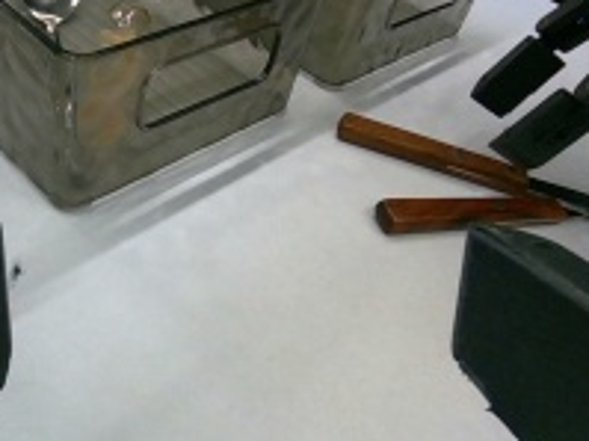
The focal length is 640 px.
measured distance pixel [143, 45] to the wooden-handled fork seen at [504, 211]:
7 inches
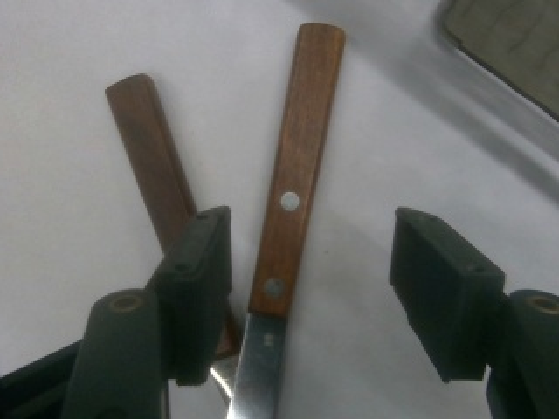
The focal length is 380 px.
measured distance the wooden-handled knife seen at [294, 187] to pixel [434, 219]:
2 inches
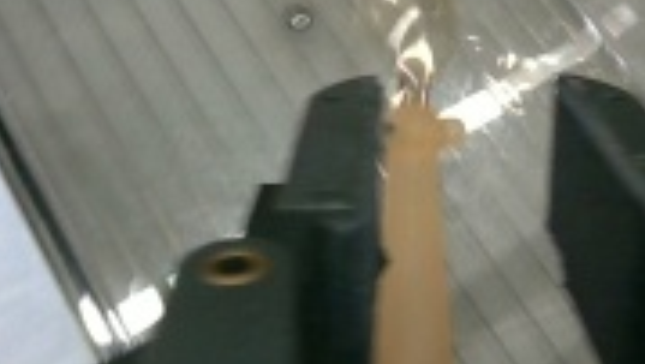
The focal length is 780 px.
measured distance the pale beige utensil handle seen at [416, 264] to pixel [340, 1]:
3 inches
